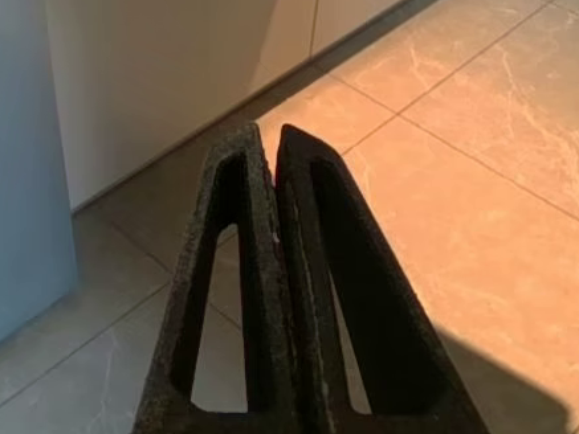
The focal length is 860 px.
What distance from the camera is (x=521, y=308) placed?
145.1 centimetres

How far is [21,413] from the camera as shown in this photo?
1.24 m

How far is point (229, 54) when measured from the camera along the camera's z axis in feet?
4.82

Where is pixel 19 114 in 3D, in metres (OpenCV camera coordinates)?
(-0.339, -0.130, 1.049)

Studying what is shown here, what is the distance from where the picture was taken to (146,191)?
5.050 ft

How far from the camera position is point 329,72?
5.914 ft

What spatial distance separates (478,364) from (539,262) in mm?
250

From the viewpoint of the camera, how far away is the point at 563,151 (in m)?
1.71

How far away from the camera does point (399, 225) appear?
154.2cm

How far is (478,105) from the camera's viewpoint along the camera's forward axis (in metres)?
1.77

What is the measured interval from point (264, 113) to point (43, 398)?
2.336ft

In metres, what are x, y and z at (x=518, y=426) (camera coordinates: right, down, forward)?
(0.325, 0.300, 1.309)

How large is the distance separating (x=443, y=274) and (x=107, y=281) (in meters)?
0.56

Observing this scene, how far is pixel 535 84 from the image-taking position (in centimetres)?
183.0

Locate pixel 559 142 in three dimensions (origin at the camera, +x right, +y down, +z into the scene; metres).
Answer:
(0.511, -0.149, 1.723)
